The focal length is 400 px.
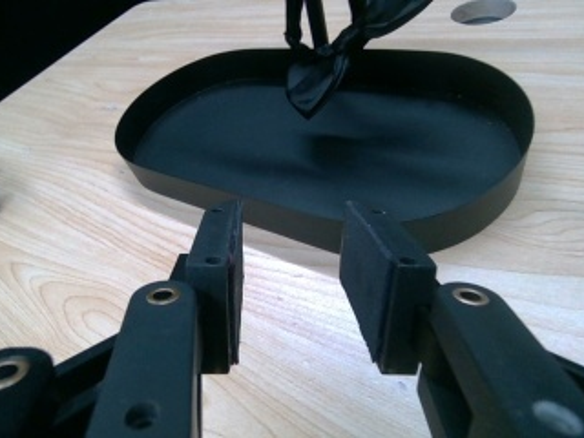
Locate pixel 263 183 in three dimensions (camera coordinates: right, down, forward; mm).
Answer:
(-20, -24, 267)

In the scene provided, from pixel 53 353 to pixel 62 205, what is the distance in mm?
140

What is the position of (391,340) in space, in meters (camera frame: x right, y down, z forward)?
(0.019, 0.024, 0.080)

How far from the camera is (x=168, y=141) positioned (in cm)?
33.1

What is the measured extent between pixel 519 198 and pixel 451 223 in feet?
0.176

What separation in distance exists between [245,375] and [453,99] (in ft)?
0.728

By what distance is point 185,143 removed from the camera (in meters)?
0.323

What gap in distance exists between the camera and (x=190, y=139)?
12.82 inches

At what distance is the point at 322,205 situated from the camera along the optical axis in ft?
0.793

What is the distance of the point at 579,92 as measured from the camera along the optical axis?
0.260m

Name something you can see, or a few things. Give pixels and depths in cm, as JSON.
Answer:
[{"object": "black oval metal tray", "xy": [460, 230], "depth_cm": 19.8}, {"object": "light wooden table", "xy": [59, 265], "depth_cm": 26.3}]

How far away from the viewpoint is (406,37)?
356mm

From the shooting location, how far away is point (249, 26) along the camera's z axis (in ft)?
1.516

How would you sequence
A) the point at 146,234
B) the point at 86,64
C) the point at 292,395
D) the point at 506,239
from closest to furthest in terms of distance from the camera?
the point at 292,395 < the point at 506,239 < the point at 146,234 < the point at 86,64

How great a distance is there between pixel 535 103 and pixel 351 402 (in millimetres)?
220

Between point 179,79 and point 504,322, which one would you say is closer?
point 504,322

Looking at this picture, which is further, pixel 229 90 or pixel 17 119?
pixel 17 119

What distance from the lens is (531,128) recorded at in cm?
20.4
